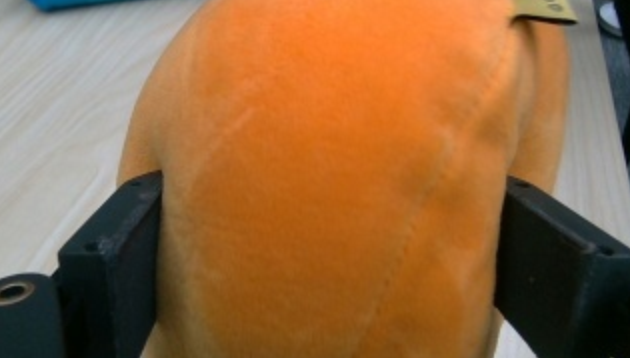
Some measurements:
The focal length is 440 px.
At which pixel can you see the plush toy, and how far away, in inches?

x=341, y=177, 2.6 inches

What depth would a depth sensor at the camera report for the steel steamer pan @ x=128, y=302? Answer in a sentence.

I can't see the steel steamer pan here.

